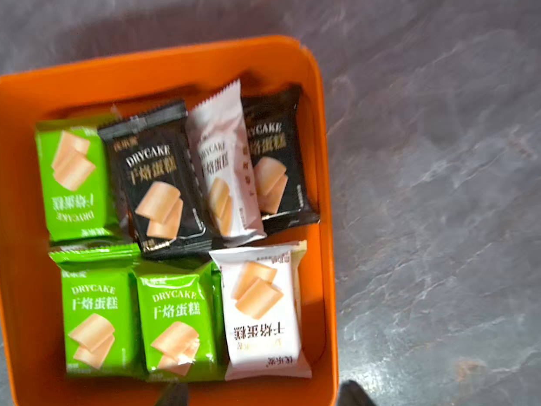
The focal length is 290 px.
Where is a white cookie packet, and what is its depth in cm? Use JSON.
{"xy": [260, 273], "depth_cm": 17.9}
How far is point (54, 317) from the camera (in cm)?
20.1
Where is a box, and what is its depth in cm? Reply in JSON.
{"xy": [141, 80], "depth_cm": 17.2}
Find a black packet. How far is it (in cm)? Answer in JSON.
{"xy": [147, 145], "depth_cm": 17.3}
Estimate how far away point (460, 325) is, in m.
0.20
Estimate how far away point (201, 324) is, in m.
0.18
